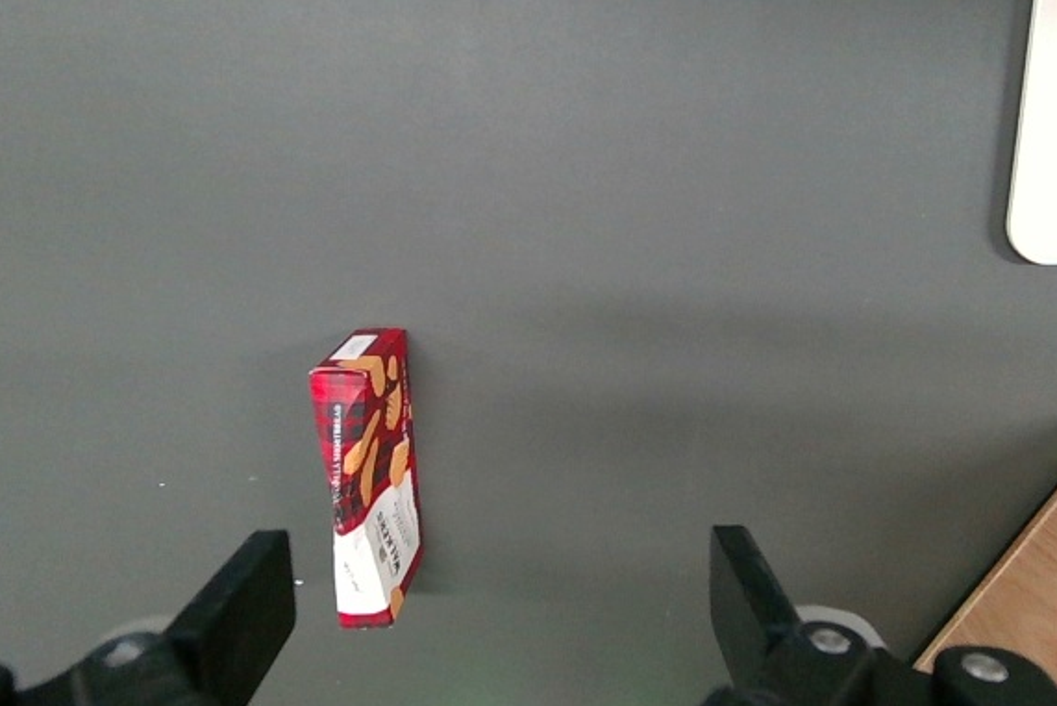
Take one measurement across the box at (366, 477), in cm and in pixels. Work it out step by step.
True size: about 22.4 cm
Opposite edges: (356, 333), (378, 625)
Size in the image = sqrt((378 - 356)^2 + (625 - 333)^2) = 293 px
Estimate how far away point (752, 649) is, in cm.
11.6
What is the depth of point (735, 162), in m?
0.554
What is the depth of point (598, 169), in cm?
55.8
